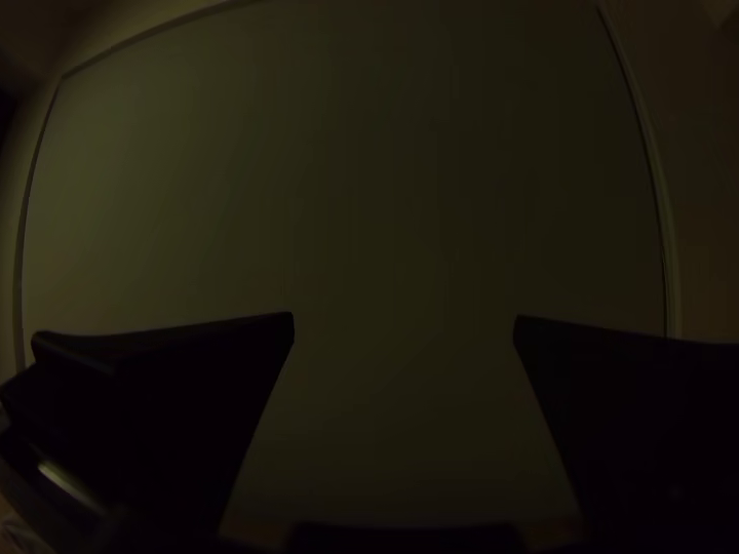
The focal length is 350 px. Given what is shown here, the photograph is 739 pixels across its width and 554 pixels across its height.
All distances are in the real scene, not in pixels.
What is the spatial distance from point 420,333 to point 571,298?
0.869ft

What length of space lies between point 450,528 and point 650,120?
91.0 centimetres

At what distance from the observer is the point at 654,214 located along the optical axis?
512mm

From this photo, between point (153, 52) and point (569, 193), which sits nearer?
point (569, 193)

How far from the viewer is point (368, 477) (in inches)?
21.67

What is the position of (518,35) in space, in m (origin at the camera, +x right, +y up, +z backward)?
(0.312, 0.512, -0.572)

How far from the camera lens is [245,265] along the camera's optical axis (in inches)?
23.84

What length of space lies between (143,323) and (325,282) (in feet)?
1.403

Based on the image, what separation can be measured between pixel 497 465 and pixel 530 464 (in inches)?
2.44

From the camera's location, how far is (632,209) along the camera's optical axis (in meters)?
0.520

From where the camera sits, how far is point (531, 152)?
55.3 centimetres

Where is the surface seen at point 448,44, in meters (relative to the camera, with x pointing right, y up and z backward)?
(0.152, 0.470, -0.590)

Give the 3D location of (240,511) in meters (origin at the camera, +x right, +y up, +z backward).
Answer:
(-0.270, -0.483, -0.566)

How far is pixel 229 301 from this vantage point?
60.7 cm

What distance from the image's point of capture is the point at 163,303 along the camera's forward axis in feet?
2.076

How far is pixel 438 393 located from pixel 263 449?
337 mm

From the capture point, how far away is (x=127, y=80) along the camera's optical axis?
2.311 feet

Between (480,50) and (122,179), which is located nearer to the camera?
(480,50)

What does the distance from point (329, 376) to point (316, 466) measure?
17.9 cm

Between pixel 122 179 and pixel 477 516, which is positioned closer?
pixel 477 516

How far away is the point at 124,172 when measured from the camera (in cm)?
67.2
